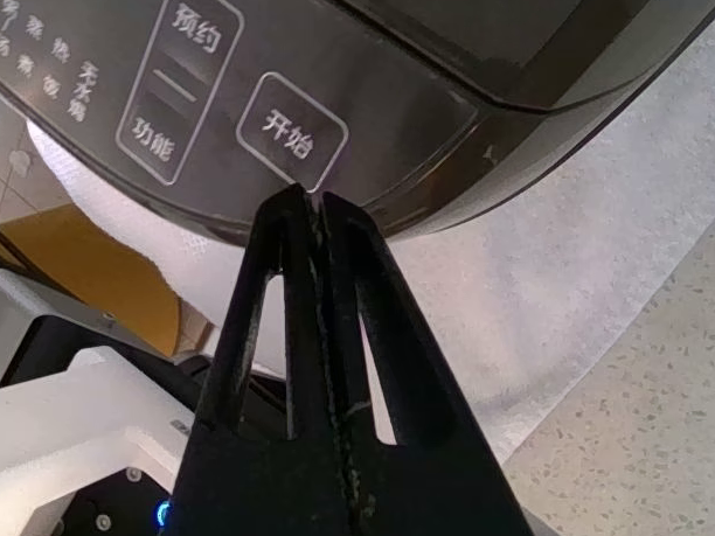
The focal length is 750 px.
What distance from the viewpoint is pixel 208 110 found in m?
0.166

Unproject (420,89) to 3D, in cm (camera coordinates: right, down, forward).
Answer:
(1.1, -3.4, 14.6)

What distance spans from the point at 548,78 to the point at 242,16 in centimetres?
6.2

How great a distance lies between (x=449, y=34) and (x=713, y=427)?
0.271 meters

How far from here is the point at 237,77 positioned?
160mm

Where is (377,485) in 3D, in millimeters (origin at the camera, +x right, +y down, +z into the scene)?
(2, 22, 78)

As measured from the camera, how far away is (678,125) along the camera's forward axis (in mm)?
316

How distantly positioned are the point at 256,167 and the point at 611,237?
8.32 inches

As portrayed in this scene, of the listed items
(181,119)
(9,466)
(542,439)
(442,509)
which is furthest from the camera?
(542,439)

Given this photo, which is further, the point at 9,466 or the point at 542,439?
the point at 542,439

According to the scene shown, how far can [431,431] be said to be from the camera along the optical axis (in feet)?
0.288

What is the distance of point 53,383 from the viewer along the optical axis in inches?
15.30

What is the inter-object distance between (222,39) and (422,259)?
0.737 feet

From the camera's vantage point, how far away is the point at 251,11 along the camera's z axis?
154 millimetres

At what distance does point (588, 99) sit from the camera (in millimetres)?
148

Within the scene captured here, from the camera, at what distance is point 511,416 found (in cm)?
37.5

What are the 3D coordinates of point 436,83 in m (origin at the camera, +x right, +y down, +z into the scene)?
(0.014, -0.035, 0.145)

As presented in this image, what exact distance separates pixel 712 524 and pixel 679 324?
9.4cm

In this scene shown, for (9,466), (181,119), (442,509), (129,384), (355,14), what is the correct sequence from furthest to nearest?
(129,384) → (9,466) → (181,119) → (355,14) → (442,509)

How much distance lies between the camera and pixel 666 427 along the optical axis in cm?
35.7

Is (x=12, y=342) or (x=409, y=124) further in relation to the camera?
(x=12, y=342)

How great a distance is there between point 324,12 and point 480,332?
0.802 ft

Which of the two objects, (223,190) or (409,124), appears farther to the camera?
(223,190)
